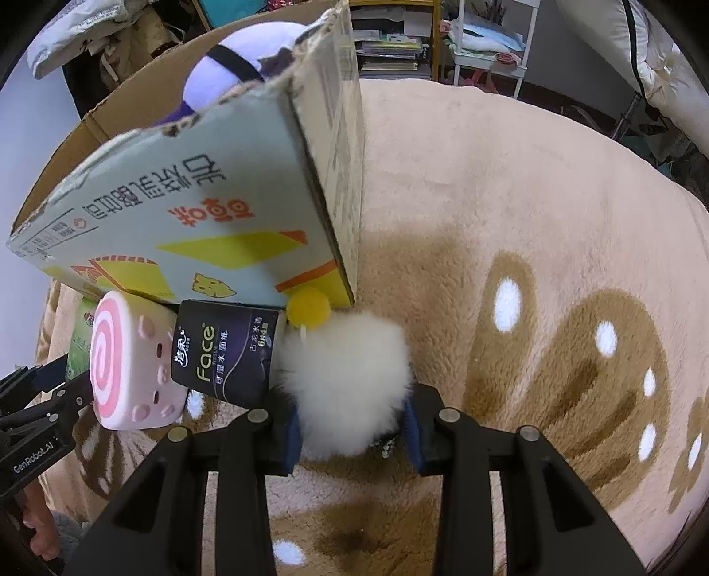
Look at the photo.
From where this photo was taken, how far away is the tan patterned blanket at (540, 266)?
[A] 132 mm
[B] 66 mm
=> A
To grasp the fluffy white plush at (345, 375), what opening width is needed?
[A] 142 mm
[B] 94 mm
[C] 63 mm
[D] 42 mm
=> D
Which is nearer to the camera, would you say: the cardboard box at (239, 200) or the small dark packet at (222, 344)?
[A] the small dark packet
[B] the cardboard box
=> B
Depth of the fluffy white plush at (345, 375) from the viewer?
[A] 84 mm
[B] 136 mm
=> A
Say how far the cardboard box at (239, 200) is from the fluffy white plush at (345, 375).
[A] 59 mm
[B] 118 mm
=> A
